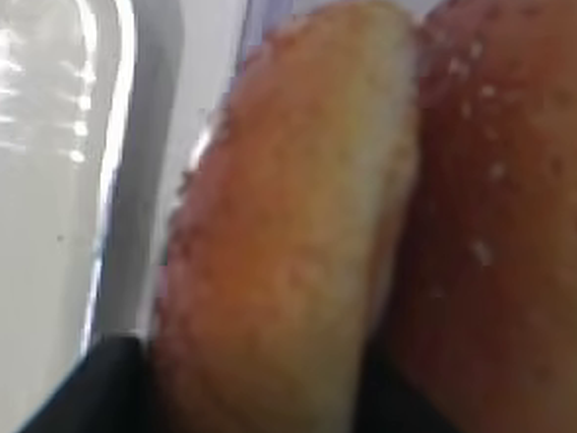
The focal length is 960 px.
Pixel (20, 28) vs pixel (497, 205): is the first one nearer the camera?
No
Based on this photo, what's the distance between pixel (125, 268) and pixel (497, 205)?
114 mm
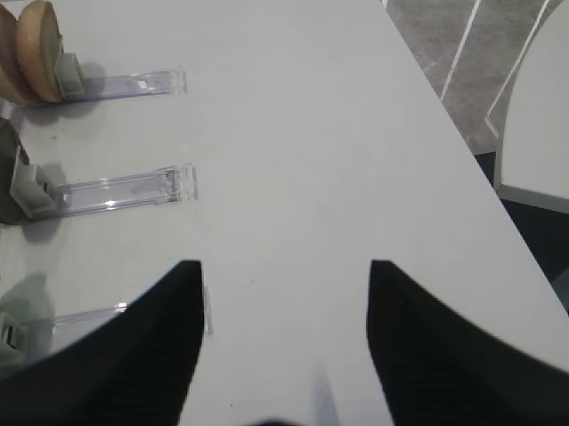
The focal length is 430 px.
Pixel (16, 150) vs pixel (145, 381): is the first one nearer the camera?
No
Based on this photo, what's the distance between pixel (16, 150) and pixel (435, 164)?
372 mm
